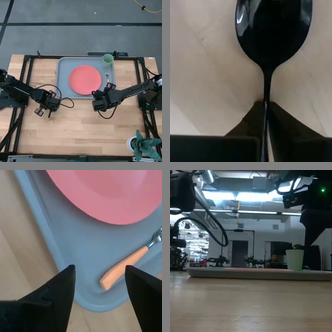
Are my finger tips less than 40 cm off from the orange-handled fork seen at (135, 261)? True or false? true
